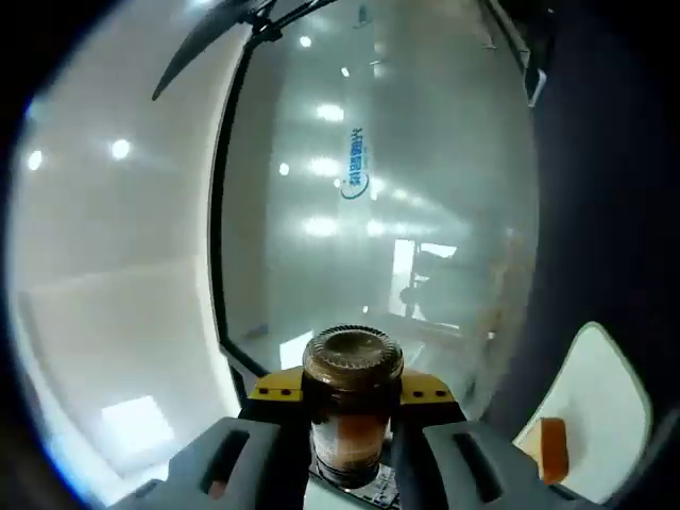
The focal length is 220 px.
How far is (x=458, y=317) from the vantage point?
55.6cm

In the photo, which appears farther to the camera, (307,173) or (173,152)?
(173,152)

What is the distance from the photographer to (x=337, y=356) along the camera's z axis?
0.270 feet

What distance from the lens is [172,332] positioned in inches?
41.33

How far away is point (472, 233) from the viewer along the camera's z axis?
1.706ft

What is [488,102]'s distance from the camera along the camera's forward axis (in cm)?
43.1

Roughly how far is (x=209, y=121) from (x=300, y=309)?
4.498 ft

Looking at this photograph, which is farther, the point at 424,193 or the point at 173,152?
the point at 173,152

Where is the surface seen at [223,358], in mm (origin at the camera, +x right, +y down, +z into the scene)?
(-944, 719, 1339)

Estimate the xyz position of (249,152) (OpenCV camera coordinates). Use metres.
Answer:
(-0.536, -0.564, 0.981)

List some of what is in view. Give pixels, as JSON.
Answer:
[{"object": "toast", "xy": [551, 451]}, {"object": "glass pepper jar", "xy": [352, 425]}]

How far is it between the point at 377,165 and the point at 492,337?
23.79 inches

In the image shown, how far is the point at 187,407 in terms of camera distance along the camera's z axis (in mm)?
1063

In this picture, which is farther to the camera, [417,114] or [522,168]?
[417,114]

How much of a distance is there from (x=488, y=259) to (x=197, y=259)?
1507 millimetres

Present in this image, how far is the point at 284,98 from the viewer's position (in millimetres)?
826

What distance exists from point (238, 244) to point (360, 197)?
2.438 feet

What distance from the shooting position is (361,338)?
9.4cm
